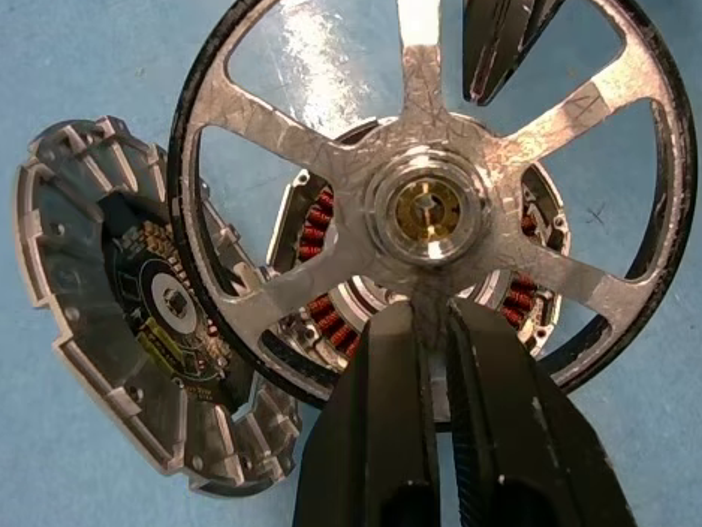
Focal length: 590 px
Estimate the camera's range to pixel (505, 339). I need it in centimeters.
8.4 centimeters.

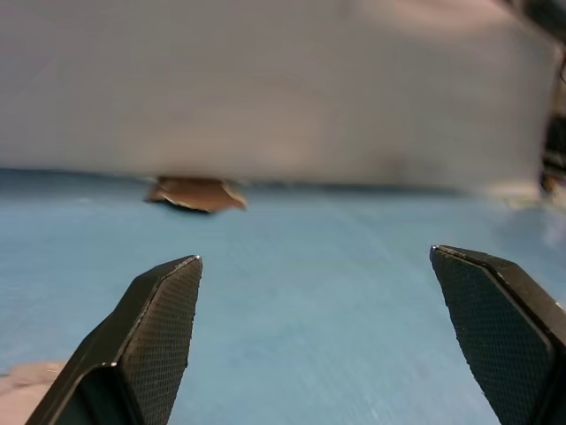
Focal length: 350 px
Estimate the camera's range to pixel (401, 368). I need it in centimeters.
26.8 centimeters.

